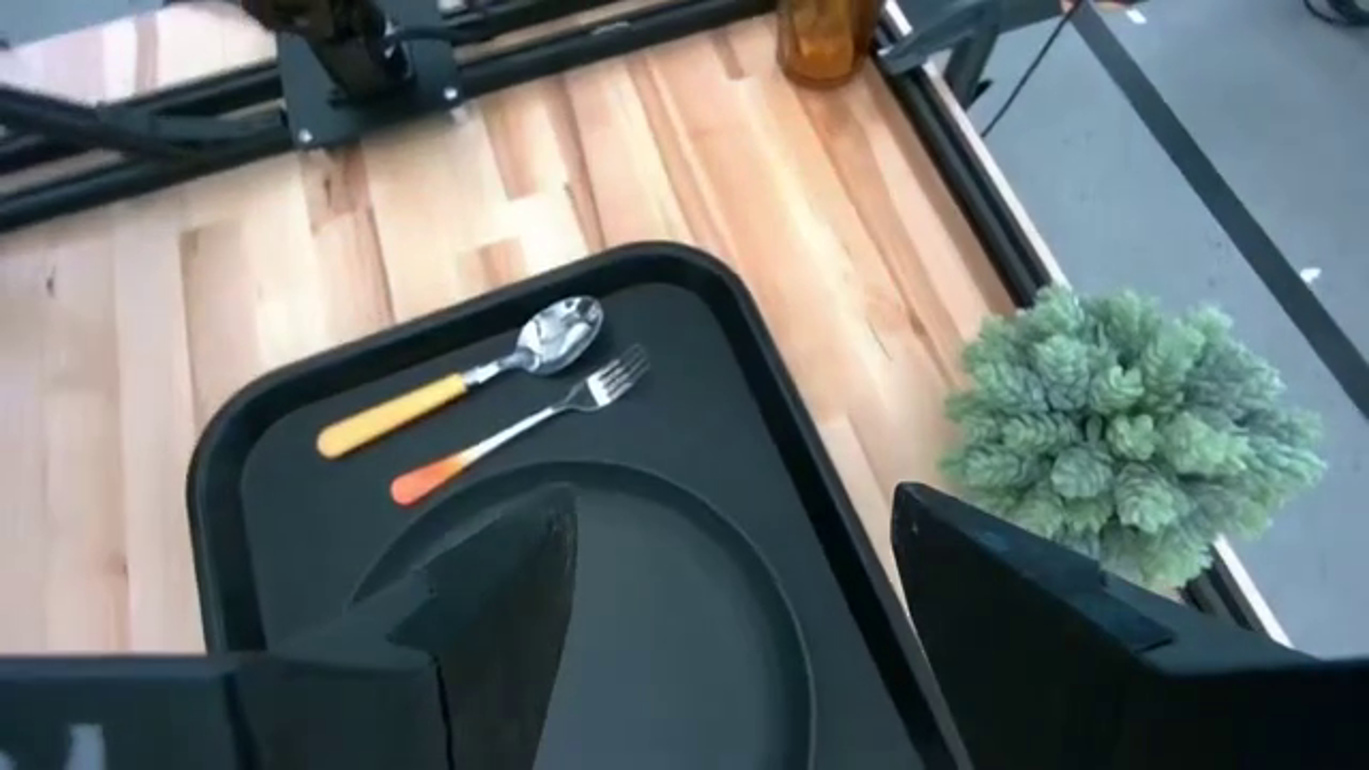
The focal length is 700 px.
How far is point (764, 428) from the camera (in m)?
0.426
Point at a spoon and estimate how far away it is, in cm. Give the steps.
Position in the image: (559, 332)
Edges: (337, 457), (601, 312)
Apparent span = √((601 - 337)² + (457 - 312)²) = 301 px
True span ≈ 18.6 cm
Depth = focal length · true span / apparent span = 700 · 18.6 / 301 = 43.3 cm
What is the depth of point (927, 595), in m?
0.095
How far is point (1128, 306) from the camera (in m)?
0.312
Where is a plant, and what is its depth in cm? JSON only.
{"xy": [1134, 450], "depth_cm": 28.8}
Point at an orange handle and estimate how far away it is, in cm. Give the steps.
Position in the image: (416, 484)
Edges: (392, 496), (465, 460)
Apparent span = √((465 - 392)² + (496 - 460)²) = 81 px
True span ≈ 4.8 cm
Depth = focal length · true span / apparent span = 700 · 4.8 / 81 = 41.5 cm
